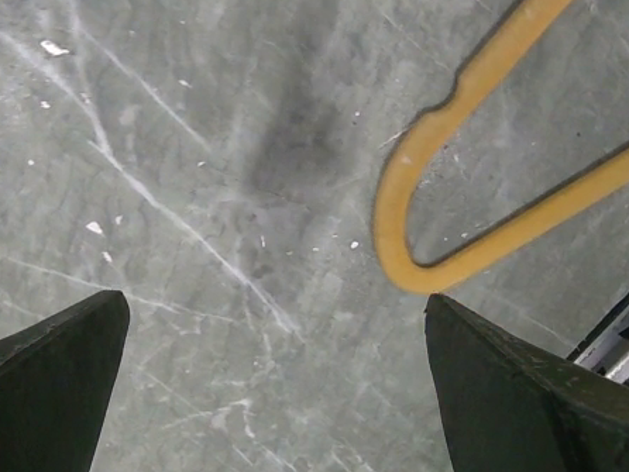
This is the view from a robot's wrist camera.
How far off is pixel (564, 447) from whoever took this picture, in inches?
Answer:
Depth: 3.2 in.
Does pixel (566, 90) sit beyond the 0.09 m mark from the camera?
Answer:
Yes
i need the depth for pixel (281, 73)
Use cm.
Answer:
Maybe 19.3 cm.
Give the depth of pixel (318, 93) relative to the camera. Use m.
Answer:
Close to 0.197 m.
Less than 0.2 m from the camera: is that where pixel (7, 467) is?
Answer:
Yes
